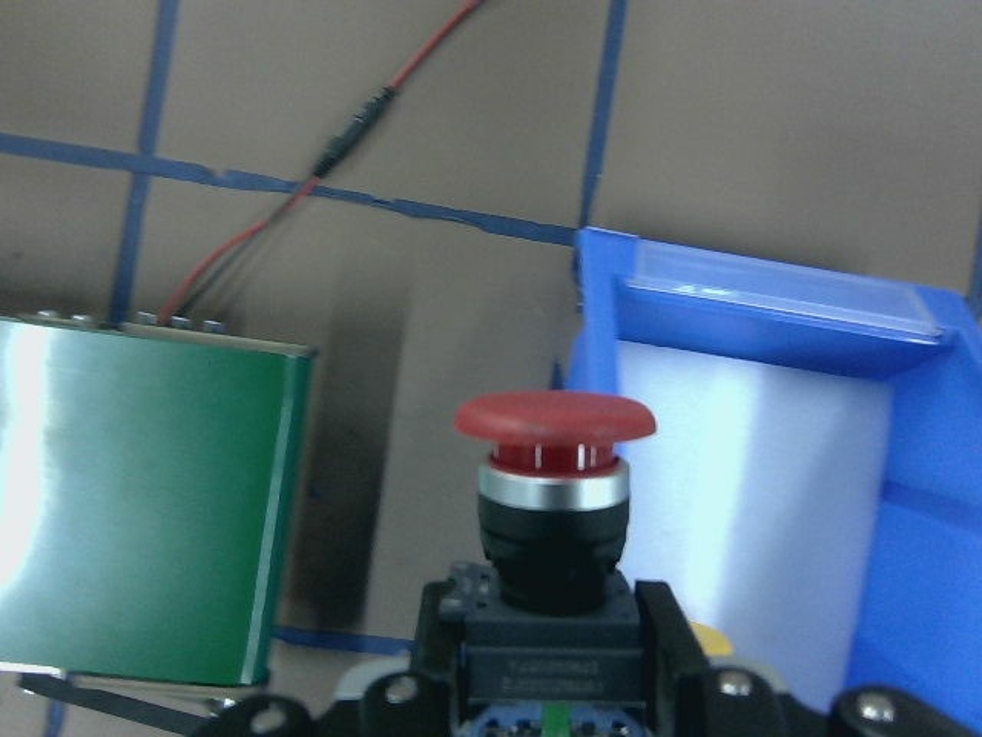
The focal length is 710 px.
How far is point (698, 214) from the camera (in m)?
0.402
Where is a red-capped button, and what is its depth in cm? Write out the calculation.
Position in the image: (554, 433)
Edge pixels: (465, 432), (651, 432)
Span in pixels = 651 − 465 = 186 px
Physical span ≈ 3.8 cm
Depth = focal length × physical span / span in pixels = 710 × 3.8 / 186 = 14.5 cm
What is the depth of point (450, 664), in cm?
12.5
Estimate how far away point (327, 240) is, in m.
0.385
